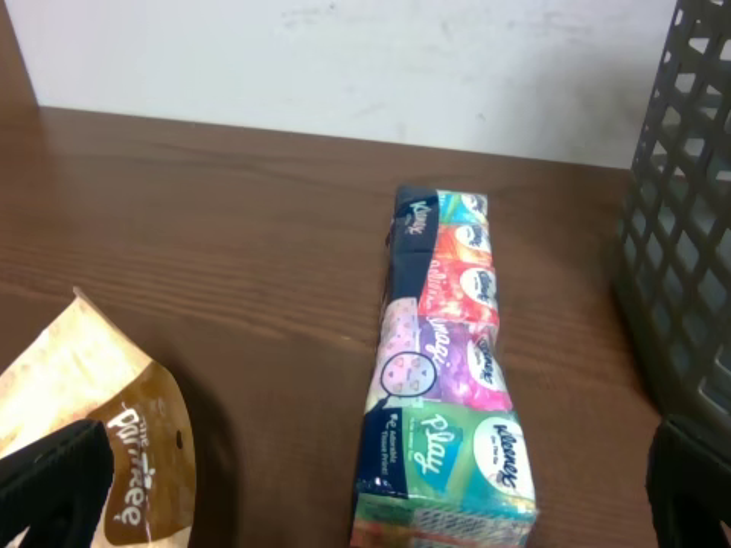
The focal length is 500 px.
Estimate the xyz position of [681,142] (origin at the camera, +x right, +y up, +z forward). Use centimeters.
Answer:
(18.2, 7.6, 29.2)

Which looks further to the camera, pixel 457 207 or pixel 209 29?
pixel 209 29

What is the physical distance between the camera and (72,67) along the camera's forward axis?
24.53 inches

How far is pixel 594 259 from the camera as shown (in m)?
0.438

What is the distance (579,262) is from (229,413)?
0.315 meters

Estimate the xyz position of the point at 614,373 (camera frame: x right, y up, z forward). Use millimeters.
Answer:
(163, -66, 330)

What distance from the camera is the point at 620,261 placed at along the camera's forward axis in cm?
39.4

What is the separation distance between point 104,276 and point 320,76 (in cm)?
34.7

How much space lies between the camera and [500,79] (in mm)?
556

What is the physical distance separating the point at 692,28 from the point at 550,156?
308 mm

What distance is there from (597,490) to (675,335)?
97mm

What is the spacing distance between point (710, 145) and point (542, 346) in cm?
15.5

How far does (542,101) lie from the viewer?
1.846 feet

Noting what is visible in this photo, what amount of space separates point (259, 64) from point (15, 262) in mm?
350

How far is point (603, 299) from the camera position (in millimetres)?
393

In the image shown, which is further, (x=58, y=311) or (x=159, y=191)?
(x=159, y=191)

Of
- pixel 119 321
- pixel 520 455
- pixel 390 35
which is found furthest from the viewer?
pixel 390 35

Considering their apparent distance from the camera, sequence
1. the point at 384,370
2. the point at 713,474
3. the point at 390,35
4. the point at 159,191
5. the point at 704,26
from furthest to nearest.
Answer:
1. the point at 390,35
2. the point at 159,191
3. the point at 704,26
4. the point at 384,370
5. the point at 713,474

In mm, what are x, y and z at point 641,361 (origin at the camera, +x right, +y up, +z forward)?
(187, -59, 340)

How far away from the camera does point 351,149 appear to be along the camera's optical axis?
0.595m

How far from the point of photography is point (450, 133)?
1.971ft

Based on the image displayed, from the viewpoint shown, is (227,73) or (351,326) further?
(227,73)

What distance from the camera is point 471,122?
0.589m
